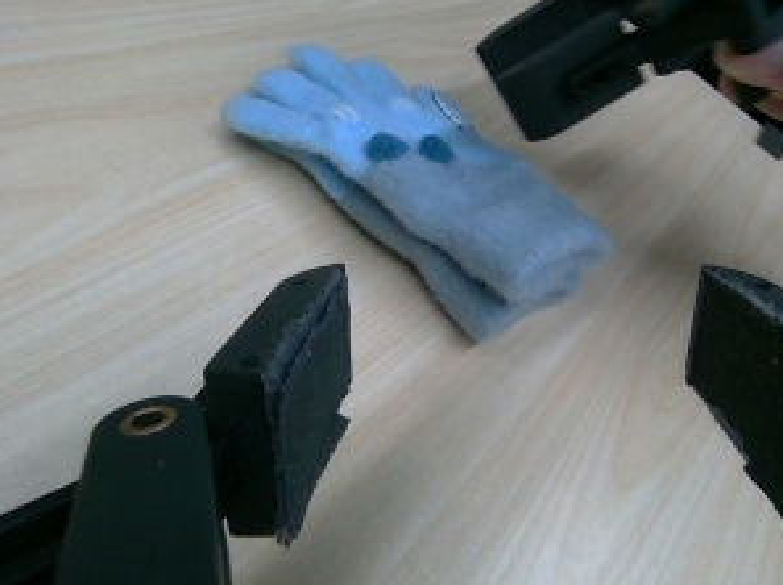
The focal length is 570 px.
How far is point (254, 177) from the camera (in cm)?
18.7
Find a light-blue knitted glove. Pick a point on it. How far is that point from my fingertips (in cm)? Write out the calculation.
Where the fingertips would meet: pixel (520, 307), depth ≈ 11.4 cm
Light-blue knitted glove: pixel (449, 198), depth ≈ 18.3 cm
Ahead = object depth - fingertip depth = 18.3 - 11.4 = 6.9 cm
Right of the fingertips ≈ -1.7 cm
Down from the fingertips ≈ -3.0 cm
Straight-line distance = √(ahead² + right² + down²) = √(6.9² + (-1.7)² + (-3.0)²) = 7.7 cm
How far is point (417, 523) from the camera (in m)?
0.140
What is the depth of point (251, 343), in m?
0.072
